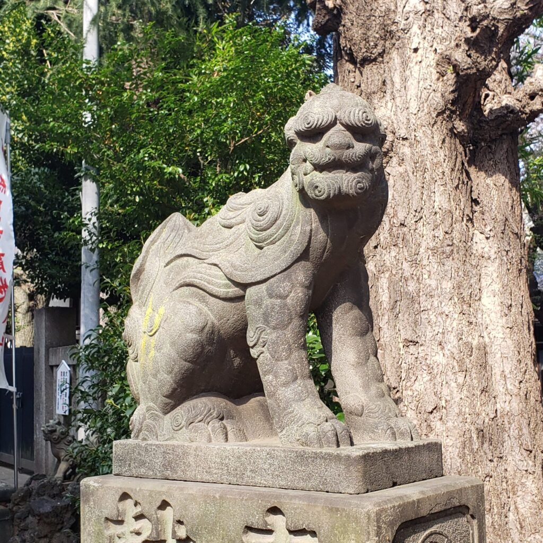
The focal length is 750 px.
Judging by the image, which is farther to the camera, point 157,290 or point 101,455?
point 101,455

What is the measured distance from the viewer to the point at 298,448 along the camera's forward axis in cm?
250

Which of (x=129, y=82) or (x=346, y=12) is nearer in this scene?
(x=346, y=12)

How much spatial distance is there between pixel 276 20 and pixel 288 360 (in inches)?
332

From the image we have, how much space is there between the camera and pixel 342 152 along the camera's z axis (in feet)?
8.42

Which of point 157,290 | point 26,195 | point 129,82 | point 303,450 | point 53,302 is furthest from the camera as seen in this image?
point 53,302

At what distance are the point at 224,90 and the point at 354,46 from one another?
54.1 inches

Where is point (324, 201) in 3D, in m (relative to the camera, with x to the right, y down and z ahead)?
(0.18, -0.24, 2.60)

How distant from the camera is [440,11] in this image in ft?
16.0

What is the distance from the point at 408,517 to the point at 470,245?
272 cm

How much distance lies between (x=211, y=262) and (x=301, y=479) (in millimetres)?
885

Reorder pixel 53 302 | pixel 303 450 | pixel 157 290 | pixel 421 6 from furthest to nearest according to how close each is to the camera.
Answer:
1. pixel 53 302
2. pixel 421 6
3. pixel 157 290
4. pixel 303 450

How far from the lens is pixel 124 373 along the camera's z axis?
5559 mm

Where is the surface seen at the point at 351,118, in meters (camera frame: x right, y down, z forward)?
(0.28, -0.53, 2.60)

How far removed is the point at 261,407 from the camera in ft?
9.85

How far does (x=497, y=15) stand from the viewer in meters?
4.63

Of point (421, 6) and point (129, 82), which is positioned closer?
point (421, 6)

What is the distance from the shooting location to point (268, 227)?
108 inches

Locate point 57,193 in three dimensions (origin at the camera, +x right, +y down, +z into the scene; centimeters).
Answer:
(-281, -102, 985)

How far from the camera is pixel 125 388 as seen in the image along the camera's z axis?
5352mm

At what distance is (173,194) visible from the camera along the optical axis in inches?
245

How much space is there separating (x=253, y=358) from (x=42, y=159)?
26.2 feet

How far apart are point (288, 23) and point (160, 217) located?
16.1 ft
